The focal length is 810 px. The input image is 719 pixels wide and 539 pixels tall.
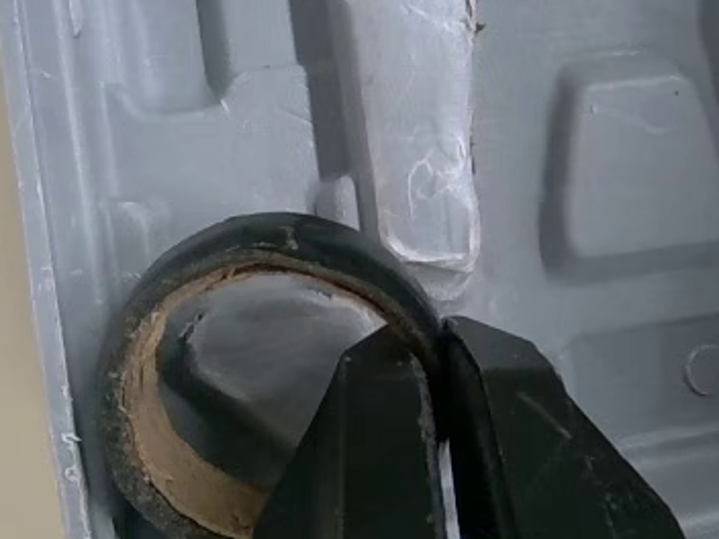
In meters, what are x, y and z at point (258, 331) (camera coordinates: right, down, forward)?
(-0.013, 0.008, 0.102)

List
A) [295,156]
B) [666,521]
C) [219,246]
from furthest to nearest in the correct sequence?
[295,156] > [219,246] > [666,521]

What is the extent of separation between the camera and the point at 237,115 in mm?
113

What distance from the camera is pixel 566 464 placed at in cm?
6.8

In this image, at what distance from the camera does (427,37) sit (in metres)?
0.108

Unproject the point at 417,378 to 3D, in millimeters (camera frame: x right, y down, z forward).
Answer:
(6, 11, 82)

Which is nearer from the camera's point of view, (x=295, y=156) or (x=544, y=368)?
(x=544, y=368)

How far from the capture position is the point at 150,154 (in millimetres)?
111

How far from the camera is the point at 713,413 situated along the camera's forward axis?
12.2 centimetres

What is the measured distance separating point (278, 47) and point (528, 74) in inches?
1.46

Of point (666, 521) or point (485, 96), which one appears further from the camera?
point (485, 96)

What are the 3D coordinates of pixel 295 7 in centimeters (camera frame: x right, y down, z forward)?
(-0.9, -3.7, 11.5)

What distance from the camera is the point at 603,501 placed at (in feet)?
0.214

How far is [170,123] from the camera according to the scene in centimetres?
11.2

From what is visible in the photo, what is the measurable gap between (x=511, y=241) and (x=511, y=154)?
13 mm

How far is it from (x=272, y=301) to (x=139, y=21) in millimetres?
45

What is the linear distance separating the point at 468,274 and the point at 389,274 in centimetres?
2.1

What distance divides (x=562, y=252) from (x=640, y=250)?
0.012 m

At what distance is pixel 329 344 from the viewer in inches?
4.02

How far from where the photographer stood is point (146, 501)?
9.3 cm

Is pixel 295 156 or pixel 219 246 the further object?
pixel 295 156

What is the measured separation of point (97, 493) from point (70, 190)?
3.8 centimetres

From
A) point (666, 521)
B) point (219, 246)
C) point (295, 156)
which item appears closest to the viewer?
point (666, 521)
